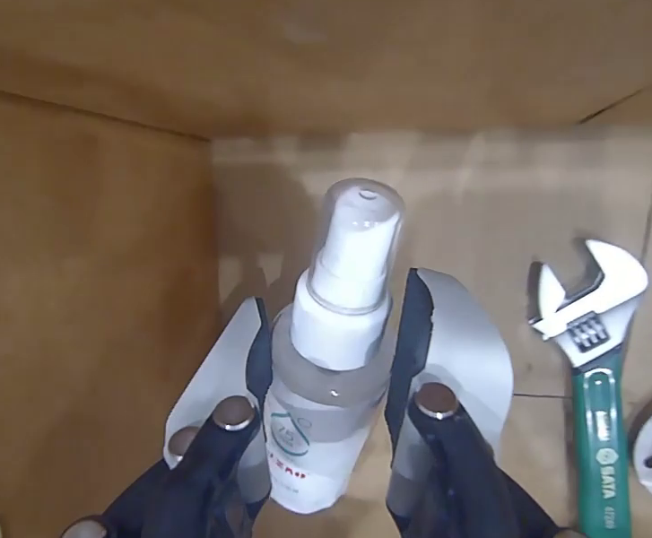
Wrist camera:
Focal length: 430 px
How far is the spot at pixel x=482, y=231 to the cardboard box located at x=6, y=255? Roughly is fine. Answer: Straight line: 156 millimetres.
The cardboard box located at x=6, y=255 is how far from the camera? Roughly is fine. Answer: Maybe 98 millimetres.
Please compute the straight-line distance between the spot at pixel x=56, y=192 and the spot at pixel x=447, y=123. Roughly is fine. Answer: Best guess: 123 millimetres.
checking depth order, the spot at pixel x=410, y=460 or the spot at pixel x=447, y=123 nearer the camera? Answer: Closer: the spot at pixel x=410, y=460
